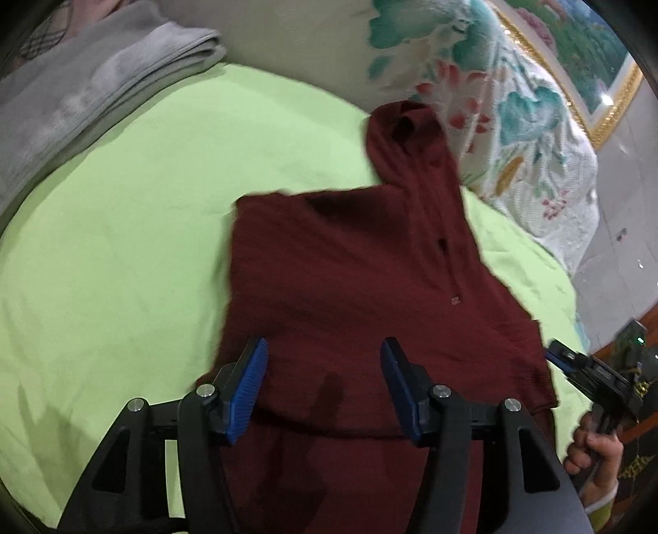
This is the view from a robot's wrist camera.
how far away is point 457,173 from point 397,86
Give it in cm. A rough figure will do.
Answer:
The actual distance between point 397,86 and point 457,173 is close to 18cm.
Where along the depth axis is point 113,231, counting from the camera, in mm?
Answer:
From the lens, point 113,231 is about 138mm away.
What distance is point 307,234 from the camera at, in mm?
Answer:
The z-distance from the camera to point 307,234 is 178mm.
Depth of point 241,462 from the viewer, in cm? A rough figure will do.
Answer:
Along the camera's viewing axis, point 241,462 is 10cm out.
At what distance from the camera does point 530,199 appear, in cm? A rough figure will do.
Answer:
Measured from the camera, point 530,199 is 47cm away.
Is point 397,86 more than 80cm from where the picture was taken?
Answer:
No
